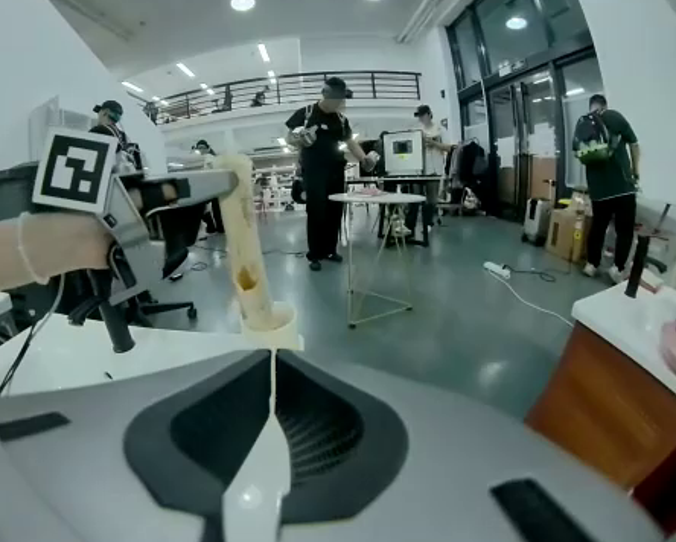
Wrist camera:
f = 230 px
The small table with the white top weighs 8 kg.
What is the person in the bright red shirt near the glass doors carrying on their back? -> The person near the glass doors is wearing a dark shirt, not a bright red one, and has a backpack on.
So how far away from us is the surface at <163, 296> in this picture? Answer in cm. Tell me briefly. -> Somewhere near 142 cm.
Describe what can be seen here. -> A gripper camera looks out over a large indoor room with several people, a small white-topped table, a black-and-white square marker on a device at the left, and glass doors at the right.
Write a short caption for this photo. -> Gripper's view of a busy indoor workspace
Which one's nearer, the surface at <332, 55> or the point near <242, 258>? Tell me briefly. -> the point near <242, 258>
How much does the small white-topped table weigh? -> The small white-topped table weighs 8 kg.
